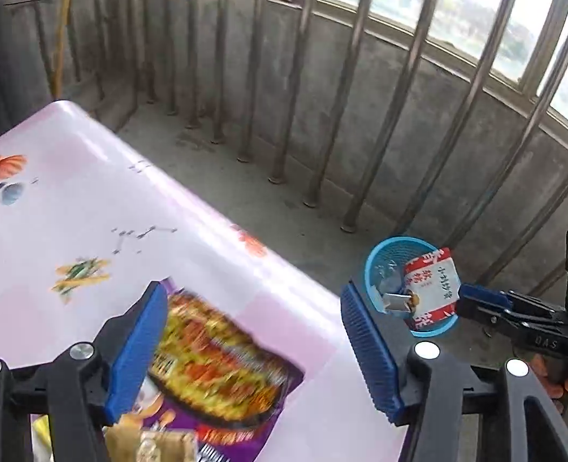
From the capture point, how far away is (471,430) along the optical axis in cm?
68.0

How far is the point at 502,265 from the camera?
2.409ft

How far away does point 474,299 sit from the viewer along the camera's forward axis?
263 millimetres

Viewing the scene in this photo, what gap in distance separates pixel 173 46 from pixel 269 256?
112.1cm

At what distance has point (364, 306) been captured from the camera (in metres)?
0.099

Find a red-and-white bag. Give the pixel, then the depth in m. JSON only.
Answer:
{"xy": [431, 285], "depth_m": 0.718}

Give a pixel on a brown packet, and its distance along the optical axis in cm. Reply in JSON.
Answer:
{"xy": [151, 452], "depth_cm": 19.4}

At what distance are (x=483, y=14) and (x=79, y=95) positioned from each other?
141.3 cm

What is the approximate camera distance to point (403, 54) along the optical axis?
705mm

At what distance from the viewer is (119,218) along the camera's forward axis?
0.357 m

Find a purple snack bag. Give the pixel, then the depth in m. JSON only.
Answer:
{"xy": [221, 380], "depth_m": 0.258}

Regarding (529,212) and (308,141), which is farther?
(308,141)

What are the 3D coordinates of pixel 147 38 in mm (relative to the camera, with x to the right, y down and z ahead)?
(-567, -811, 1145)

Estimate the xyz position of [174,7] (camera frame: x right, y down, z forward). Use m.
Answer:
(-0.391, -0.822, 0.973)

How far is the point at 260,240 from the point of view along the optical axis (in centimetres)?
96.8

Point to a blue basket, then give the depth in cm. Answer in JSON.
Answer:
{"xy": [377, 258], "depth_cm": 73.1}

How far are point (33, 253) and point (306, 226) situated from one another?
80.9cm

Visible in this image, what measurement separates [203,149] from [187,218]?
0.882 metres

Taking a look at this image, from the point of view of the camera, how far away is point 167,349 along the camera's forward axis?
0.873ft

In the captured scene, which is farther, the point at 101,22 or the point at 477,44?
the point at 101,22

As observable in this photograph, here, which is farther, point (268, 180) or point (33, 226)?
point (268, 180)
